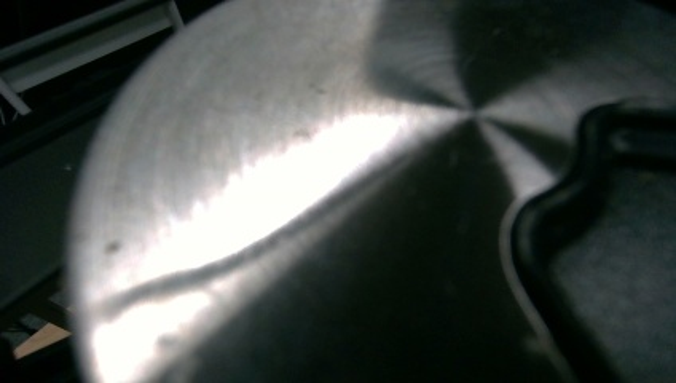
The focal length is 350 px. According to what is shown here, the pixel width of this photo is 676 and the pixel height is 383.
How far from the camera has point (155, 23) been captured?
5.156ft

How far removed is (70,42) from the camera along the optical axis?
1.466 meters

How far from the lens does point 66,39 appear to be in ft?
4.760

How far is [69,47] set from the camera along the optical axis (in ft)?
4.808
